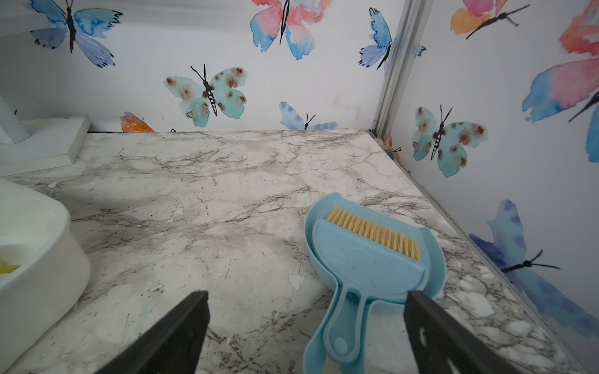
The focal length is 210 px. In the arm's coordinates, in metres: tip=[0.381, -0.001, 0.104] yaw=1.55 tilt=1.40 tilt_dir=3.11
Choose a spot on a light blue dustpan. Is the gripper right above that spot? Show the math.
Light blue dustpan: pixel (375, 277)
Going straight down, the gripper lands at: (292, 373)
Gap right in the picture ~ 0.071 m
Gap up in the picture ~ 0.061 m
Picture right, in the arm's axes = (cos(yaw), sin(yaw)) = (cos(1.55), sin(1.55)) = (0.021, 1.000)
Picture up, in the arm's axes = (-sin(yaw), cos(yaw)) = (-1.000, 0.021)
Move = gap right * picture right + gap up * picture up = 0.071 * (0.021, 1.000) + 0.061 * (-1.000, 0.021) = (-0.060, 0.072) m
Goal = tip + move = (0.381, -0.001) + (-0.060, 0.072) = (0.321, 0.071) m
Length of the move = sqrt((-0.060)**2 + 0.072**2) = 0.094 m
Lined up (within 0.02 m)? 0.094 >= 0.02, so no
